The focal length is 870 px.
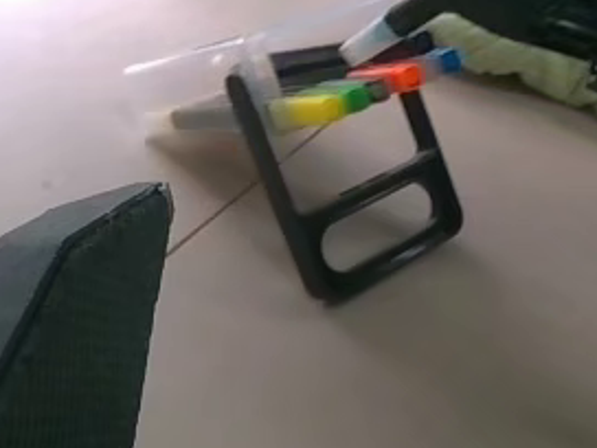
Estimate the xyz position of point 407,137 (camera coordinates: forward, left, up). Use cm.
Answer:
(40.7, -5.2, 4.1)

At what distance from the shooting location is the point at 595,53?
0.236 m

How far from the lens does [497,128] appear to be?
16.61 inches

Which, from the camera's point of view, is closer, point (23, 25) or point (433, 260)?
point (433, 260)

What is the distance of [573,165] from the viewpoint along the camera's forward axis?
40.3cm

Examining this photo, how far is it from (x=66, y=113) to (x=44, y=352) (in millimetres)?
351

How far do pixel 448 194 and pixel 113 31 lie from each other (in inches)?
8.60

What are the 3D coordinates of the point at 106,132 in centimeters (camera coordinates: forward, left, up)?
(39.6, 8.5, 4.1)

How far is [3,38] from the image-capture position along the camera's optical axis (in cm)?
45.2

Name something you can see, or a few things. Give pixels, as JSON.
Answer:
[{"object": "pen holder", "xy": [343, 161]}]

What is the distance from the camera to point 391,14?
0.295 metres

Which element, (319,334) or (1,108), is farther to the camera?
(1,108)

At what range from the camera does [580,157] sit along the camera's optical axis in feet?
1.345

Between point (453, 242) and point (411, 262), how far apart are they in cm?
2.3

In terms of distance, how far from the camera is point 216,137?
1.298 feet

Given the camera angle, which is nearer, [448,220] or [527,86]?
[448,220]

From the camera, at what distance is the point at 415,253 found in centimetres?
33.6

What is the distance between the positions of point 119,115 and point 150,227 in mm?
321
